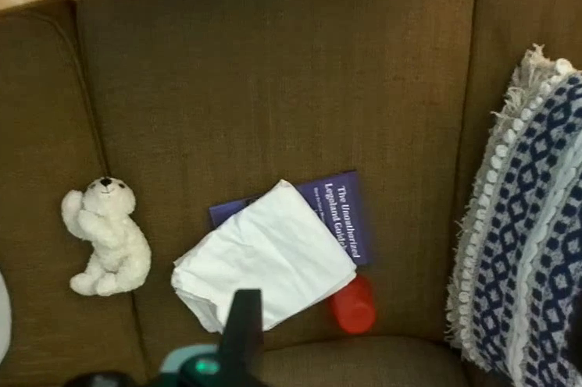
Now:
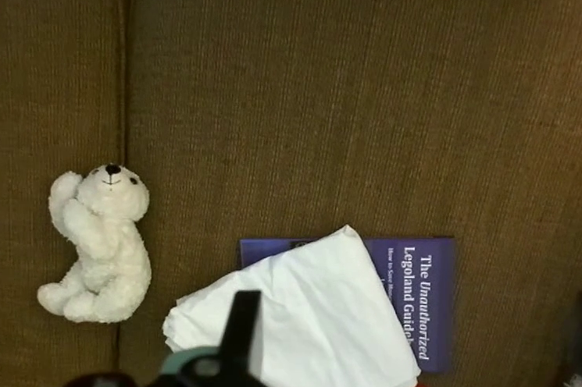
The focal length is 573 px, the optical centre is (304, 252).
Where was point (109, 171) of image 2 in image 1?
[104, 183]
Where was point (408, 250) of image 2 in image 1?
[328, 186]
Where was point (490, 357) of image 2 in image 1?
[401, 245]
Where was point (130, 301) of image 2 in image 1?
[142, 271]
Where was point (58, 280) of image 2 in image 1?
[82, 270]
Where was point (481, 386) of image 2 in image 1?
[400, 266]
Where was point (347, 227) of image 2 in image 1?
[282, 181]
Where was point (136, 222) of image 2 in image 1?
[130, 214]
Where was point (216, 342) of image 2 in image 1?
[212, 284]
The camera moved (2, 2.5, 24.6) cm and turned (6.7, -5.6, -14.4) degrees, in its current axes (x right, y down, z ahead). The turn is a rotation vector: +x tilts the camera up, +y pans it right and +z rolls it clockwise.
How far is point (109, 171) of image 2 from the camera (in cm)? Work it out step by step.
Same point in image 1: (104, 183)
Lens distortion: small
Corrected for the turn = (104, 183) rotated by (-6.7, 5.6, 14.4) degrees = (180, 212)
Disparity in x = 180 - 109 = 71 px
Pixels from centre = 180 - 304 = -124 px
Depth = (focal length * move right - pixels from centre * move ahead) / disparity = (573 * 2 - (-124) * 24.6) / 71 = (1146 - (-3050.4)) / 71 = 4196.4 / 71 = 59.1 cm
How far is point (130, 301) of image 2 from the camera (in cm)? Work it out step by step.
Same point in image 1: (142, 271)
Lens distortion: small
Corrected for the turn = (142, 271) rotated by (-6.7, 5.6, 14.4) degrees = (192, 303)
Disparity in x = 192 - 130 = 62 px
Pixels from centre = 192 - 304 = -112 px
Depth = (focal length * move right - pixels from centre * move ahead) / disparity = (573 * 2 - (-112) * 24.6) / 62 = (1146 - (-2755.2)) / 62 = 3901.2 / 62 = 62.9 cm
